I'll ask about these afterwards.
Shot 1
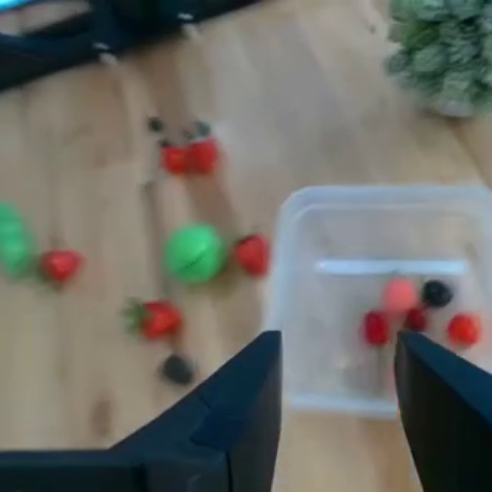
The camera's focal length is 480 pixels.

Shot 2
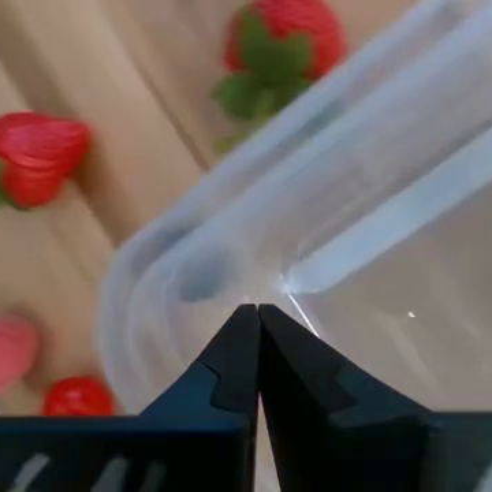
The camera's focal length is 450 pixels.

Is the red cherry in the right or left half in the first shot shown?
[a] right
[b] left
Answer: [a]
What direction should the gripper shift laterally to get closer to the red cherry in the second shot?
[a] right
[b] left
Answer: [b]
